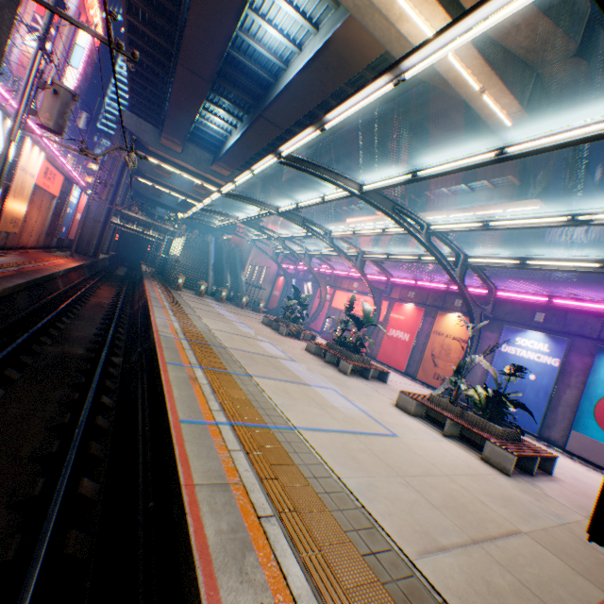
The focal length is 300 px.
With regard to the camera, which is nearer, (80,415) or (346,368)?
(80,415)

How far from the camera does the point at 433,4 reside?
9180 mm

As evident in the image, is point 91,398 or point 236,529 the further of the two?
point 91,398

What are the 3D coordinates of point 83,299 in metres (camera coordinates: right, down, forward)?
(-11.96, -0.13, 16.53)

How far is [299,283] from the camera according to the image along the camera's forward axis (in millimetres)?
34562

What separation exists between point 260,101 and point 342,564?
25.3m

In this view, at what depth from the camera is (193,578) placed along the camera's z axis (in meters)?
2.76

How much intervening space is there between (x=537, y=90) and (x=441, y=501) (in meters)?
15.4

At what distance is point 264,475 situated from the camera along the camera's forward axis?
175 inches

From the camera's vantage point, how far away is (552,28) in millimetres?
9750

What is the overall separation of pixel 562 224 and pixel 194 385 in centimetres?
1048

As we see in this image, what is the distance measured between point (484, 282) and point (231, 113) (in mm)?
22945

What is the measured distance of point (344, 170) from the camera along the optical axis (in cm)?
2852

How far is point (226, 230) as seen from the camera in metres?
29.4

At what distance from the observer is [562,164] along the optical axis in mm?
14070

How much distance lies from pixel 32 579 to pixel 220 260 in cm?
3838

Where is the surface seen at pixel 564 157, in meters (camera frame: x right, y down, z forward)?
(12.03, -6.63, 13.82)

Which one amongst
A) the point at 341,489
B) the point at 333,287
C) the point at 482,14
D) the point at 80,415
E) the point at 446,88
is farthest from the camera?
the point at 333,287

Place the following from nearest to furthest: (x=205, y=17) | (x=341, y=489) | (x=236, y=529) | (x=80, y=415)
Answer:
(x=236, y=529) → (x=341, y=489) → (x=80, y=415) → (x=205, y=17)

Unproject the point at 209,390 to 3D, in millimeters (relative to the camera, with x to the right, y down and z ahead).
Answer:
(-2133, 2025, 6930)

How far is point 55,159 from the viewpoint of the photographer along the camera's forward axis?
1888 cm

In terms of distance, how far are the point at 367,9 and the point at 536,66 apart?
22.4ft

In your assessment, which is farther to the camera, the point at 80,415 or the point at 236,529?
the point at 80,415
